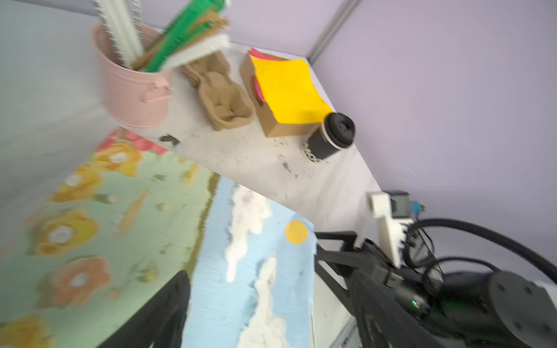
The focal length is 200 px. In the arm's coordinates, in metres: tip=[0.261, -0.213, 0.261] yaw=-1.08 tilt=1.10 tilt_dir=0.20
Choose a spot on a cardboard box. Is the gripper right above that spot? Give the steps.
Cardboard box: at (273, 128)
Going straight down, the gripper lands at: (207, 295)
Error right in the image: about 0.119 m
Error up in the image: about 0.316 m
Image right, in the arm's axes = (cos(yaw), sin(yaw)) = (cos(-1.08), sin(-1.08)) = (0.471, -0.882)
Image up, in the arm's axes = (-sin(yaw), cos(yaw)) = (0.882, 0.471)
Move = error right * image right + error up * image up = 0.119 * (0.471, -0.882) + 0.316 * (0.882, 0.471) = (0.335, 0.044) m
New position = tip + move = (0.261, -0.213) + (0.335, 0.044) = (0.596, -0.169) m
Length of the move = sqrt(0.335^2 + 0.044^2) = 0.338 m
Lined up (within 0.02 m)? 0.338 >= 0.02, so no
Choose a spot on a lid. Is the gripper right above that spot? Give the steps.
Lid: at (339, 125)
Going straight down, the gripper lands at: (207, 295)
Error right in the image: about 0.242 m
Error up in the image: about 0.312 m
Image right, in the arm's axes = (cos(yaw), sin(yaw)) = (cos(-1.08), sin(-1.08)) = (0.471, -0.882)
Image up, in the arm's axes = (-sin(yaw), cos(yaw)) = (0.882, 0.471)
Move = error right * image right + error up * image up = 0.242 * (0.471, -0.882) + 0.312 * (0.882, 0.471) = (0.389, -0.066) m
New position = tip + move = (0.261, -0.213) + (0.389, -0.066) = (0.650, -0.279) m
Length of the move = sqrt(0.389^2 + (-0.066)^2) = 0.395 m
Lined up (within 0.02 m)? 0.395 >= 0.02, so no
